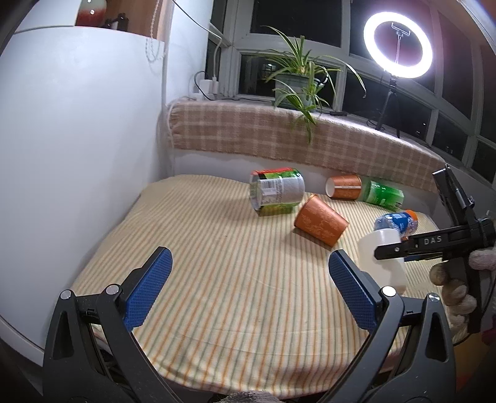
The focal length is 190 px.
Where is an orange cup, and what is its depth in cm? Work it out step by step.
Pixel: (316, 219)
Edges: (311, 234), (331, 207)
Size in the image = √((331 − 311)² + (234 − 207)²) = 34 px
True size ≈ 5.7 cm
Depth = focal length × true size / size in the image = 190 × 5.7 / 34 = 31.9 cm
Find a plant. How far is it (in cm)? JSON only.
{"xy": [295, 62], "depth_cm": 47.7}
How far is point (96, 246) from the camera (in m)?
0.288
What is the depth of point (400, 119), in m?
0.981
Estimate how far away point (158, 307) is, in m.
0.186
